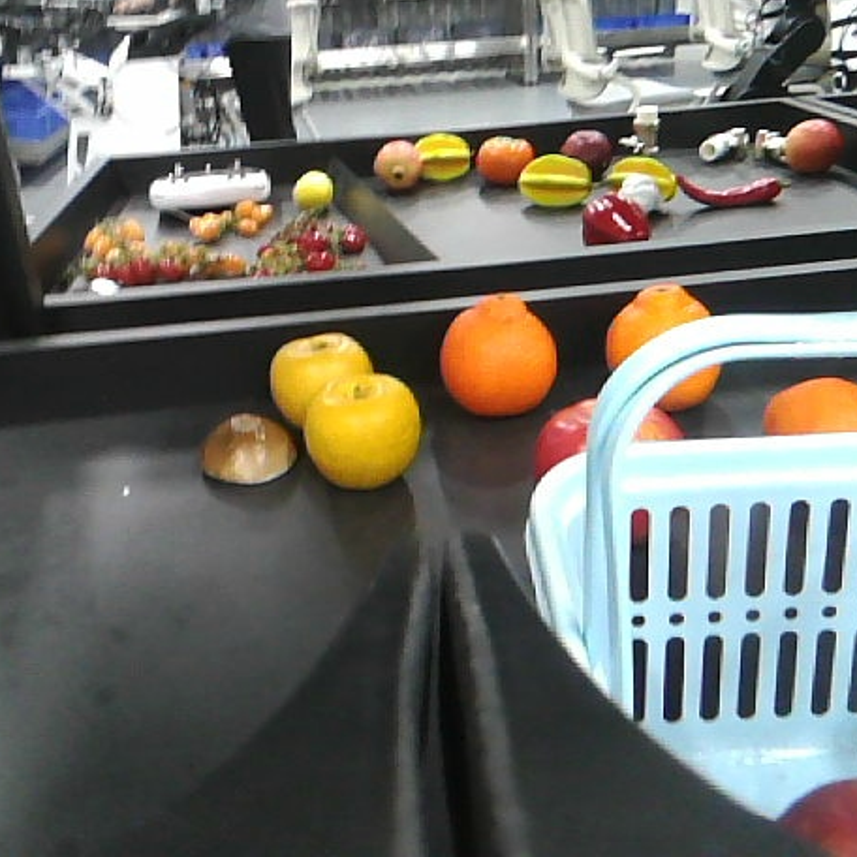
- How wide is the orange @ <500, 350> where the fingers would close on it? Report lengths in mm. A rough figure will do. Digits only.
= 94
- What's the distance between the basket handle @ <700, 344> and the orange @ <500, 350>? Report lengths in mm. A rough figure will do. Digits only.
= 480
